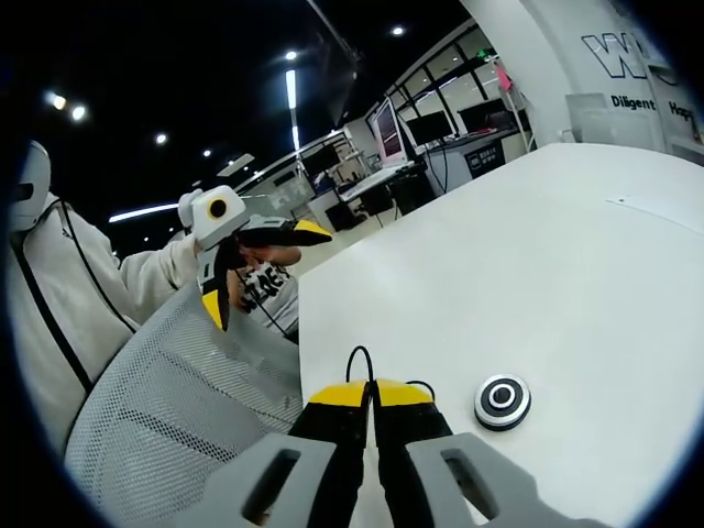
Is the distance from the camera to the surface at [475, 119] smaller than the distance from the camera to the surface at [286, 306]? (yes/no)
no
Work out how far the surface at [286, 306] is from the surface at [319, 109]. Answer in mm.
~4637mm
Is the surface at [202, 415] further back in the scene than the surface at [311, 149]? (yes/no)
no
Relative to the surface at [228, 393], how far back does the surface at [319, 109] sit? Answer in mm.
~3670mm
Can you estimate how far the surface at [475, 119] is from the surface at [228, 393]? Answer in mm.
~3624mm
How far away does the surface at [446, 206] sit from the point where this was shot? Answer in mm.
~544mm
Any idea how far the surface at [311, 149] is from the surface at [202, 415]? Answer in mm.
~5672mm
